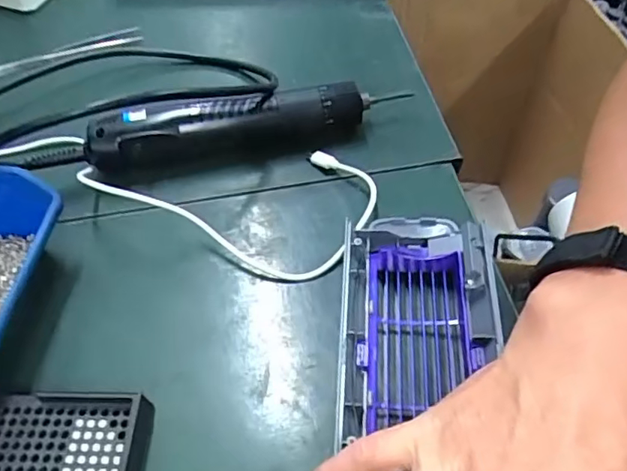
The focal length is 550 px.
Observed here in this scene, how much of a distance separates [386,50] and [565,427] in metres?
0.370

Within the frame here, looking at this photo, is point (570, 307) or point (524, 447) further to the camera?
point (570, 307)

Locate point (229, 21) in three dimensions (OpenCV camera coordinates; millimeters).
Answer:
(-82, -209, 537)

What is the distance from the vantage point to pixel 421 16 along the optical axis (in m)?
0.934

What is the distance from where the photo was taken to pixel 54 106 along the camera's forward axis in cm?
45.8

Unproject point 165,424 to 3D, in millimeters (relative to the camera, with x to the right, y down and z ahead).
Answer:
(-80, 102, 297)

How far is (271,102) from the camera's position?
1.311ft

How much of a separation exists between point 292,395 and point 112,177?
205 millimetres

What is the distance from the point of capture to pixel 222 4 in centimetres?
54.7

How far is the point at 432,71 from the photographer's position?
1.064 m

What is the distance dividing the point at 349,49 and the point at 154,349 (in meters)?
0.318

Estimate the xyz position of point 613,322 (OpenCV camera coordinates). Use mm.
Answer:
(124, 36, 227)

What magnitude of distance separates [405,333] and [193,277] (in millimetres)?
139

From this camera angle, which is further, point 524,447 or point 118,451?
point 118,451

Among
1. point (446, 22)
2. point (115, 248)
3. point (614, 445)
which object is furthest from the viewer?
point (446, 22)

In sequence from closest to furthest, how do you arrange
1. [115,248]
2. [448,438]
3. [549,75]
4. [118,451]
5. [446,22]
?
[448,438] → [118,451] → [115,248] → [446,22] → [549,75]

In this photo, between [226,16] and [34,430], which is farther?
[226,16]

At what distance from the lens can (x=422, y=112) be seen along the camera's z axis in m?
0.426

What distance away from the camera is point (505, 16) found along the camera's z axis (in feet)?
3.298

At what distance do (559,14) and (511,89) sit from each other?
178mm

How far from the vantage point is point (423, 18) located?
3.087 ft

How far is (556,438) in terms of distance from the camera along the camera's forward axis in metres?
0.208

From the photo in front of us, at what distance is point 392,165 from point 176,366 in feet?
0.680
